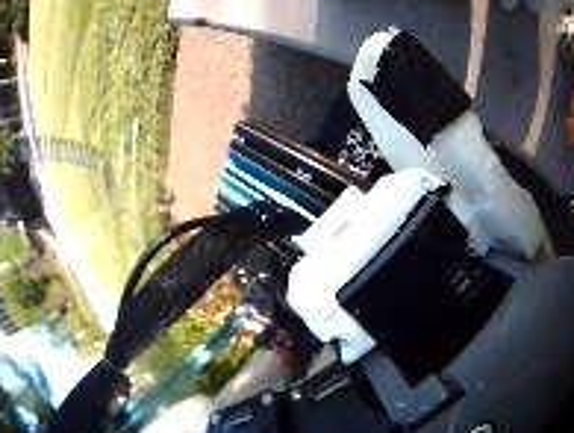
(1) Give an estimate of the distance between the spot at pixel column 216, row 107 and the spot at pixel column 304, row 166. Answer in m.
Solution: approximately 1.071 m
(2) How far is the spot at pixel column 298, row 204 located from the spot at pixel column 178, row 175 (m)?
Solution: approximately 1.530 m
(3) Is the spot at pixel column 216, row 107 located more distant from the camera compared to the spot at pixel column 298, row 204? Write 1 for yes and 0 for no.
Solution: 1
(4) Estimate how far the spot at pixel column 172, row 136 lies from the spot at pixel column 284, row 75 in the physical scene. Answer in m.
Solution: approximately 0.976 m
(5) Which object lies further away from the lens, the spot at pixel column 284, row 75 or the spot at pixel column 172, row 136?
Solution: the spot at pixel column 172, row 136
